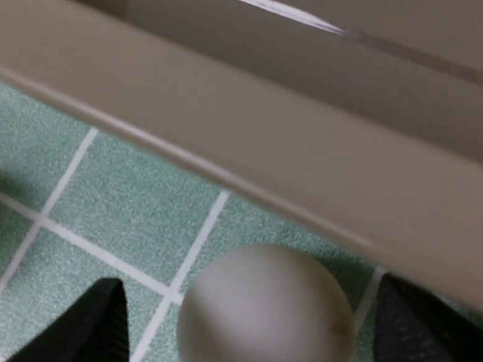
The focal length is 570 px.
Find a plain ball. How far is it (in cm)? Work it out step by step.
Pixel: (266, 322)
Opposite edges: (179, 315), (352, 315)
Size in the image = 352 - 179 = 173 px
Actual size ~ 3.9 cm
Distance = focal length * actual size / size in the image = 570 * 3.9 / 173 = 12.8 cm
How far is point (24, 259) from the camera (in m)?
0.17
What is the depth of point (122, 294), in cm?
11.4
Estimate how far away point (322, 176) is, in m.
0.07
